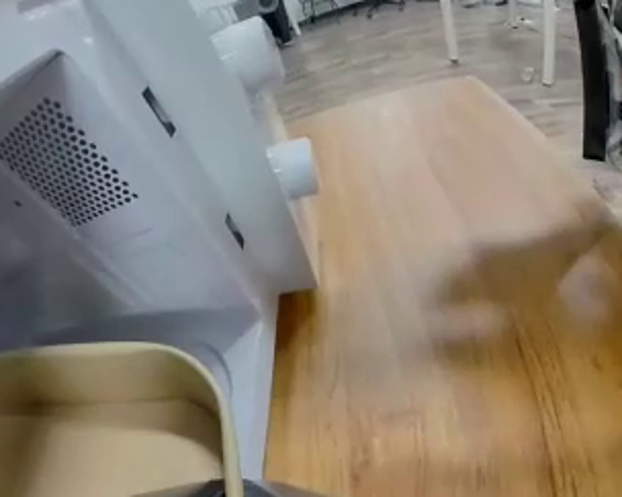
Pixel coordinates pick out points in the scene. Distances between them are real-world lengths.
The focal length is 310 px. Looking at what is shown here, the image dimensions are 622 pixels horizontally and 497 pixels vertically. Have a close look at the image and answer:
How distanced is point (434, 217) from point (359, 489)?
229 mm

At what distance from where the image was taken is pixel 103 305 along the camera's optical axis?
0.630 feet

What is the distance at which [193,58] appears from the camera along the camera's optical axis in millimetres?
130

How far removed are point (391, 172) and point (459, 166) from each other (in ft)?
0.23

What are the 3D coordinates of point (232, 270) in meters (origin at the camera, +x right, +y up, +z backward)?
(-0.046, -0.012, -0.180)

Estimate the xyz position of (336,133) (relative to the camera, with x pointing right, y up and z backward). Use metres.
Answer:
(0.037, 0.153, -0.426)

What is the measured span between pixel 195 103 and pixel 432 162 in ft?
0.88

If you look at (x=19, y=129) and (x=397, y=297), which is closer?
(x=19, y=129)

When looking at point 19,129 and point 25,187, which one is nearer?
point 19,129

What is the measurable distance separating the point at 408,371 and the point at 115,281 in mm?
207

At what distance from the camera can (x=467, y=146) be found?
0.34 meters

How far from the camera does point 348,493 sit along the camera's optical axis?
0.503ft

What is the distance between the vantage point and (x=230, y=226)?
184mm

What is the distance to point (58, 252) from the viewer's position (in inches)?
5.89

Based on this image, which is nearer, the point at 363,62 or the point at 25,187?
the point at 25,187

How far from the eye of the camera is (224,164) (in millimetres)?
167

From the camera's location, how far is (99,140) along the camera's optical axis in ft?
0.35
